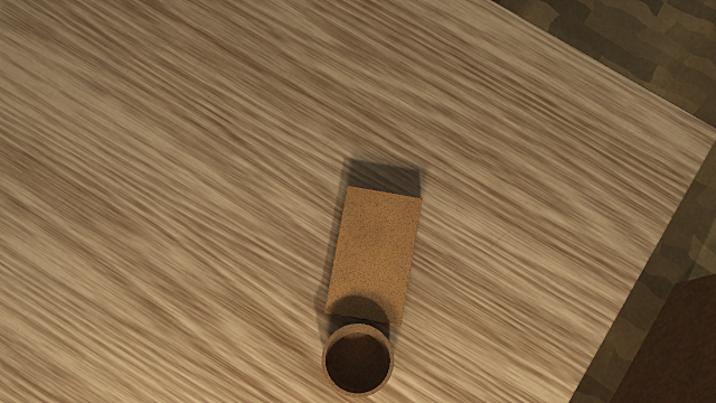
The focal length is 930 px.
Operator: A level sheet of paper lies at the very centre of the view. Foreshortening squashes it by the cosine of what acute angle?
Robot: 10°.
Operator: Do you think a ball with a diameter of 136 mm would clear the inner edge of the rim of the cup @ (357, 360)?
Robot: No.
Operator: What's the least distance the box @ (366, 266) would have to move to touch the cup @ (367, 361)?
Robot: 7 mm.
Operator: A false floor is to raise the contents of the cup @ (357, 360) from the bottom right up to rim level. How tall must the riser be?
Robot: 54 mm.
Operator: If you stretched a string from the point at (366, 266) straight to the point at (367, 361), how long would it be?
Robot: 108 mm.
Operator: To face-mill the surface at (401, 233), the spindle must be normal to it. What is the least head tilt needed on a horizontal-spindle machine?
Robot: 90°.
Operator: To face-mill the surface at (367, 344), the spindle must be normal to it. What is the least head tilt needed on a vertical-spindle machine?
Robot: 0°.
